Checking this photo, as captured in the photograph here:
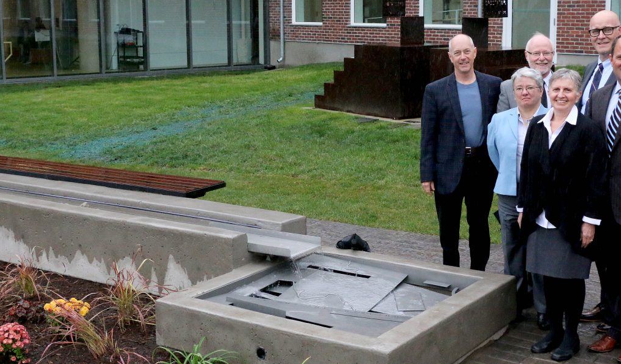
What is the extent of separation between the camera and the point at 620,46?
16.3ft

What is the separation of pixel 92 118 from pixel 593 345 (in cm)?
1252

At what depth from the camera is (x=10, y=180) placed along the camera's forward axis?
768 cm

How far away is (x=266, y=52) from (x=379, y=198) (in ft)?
55.6

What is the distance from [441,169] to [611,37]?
1.42 metres

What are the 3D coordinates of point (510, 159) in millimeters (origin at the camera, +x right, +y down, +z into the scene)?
(1280, -147, 5519)

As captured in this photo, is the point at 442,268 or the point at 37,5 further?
the point at 37,5

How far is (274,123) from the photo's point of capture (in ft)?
47.6

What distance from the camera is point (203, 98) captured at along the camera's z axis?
59.2ft

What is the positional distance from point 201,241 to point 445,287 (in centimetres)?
167

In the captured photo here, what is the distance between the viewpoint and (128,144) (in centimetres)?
1366

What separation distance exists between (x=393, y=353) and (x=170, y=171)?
7847 millimetres

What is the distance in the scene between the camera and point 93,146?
1373cm

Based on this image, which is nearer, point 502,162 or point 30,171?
point 502,162

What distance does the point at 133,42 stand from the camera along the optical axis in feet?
79.7

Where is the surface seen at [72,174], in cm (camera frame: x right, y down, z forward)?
(-219, -7, 789)

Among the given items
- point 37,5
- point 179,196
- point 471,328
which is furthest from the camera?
point 37,5

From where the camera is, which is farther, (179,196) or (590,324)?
(179,196)

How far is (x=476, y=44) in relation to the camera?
44.5ft

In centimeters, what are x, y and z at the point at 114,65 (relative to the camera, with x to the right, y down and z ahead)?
(-551, -327, 2418)

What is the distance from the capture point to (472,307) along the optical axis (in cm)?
511

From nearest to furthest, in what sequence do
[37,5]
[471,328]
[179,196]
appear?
[471,328] < [179,196] < [37,5]

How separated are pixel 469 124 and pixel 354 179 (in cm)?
497
